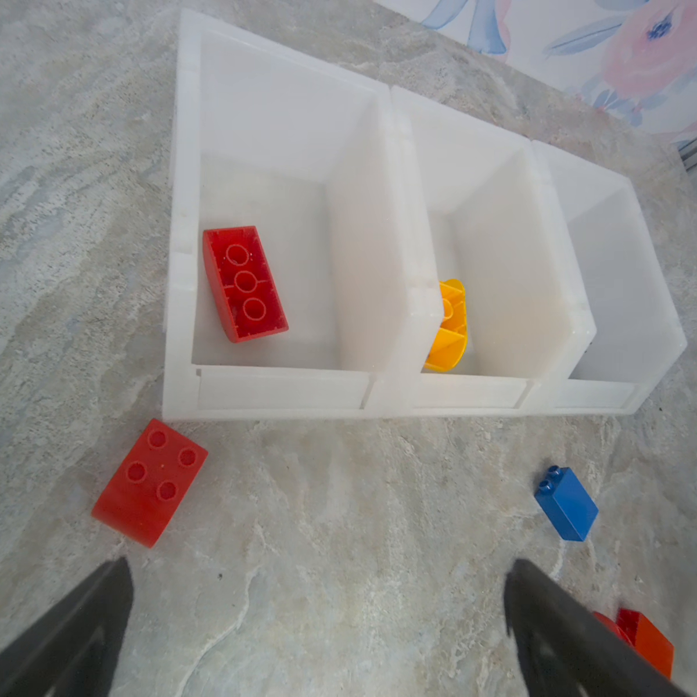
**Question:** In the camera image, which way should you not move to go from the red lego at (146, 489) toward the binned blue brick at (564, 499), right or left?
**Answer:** left

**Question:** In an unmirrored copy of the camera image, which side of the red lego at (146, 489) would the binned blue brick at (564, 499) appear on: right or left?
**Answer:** right

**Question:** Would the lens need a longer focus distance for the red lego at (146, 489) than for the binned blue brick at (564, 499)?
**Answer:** no

